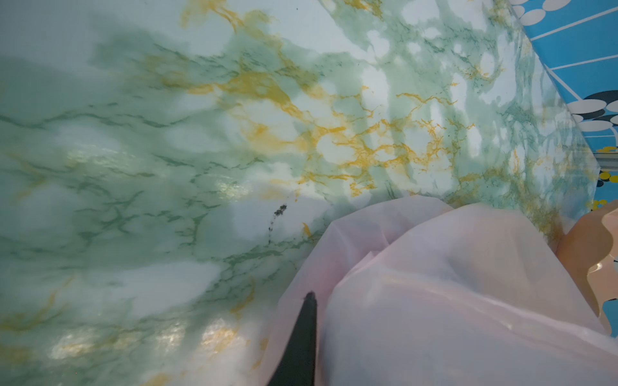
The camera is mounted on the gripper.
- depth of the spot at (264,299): 13 cm
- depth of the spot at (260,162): 12 cm
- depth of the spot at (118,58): 9 cm
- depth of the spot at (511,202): 30 cm
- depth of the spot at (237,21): 11 cm
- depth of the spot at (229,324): 12 cm
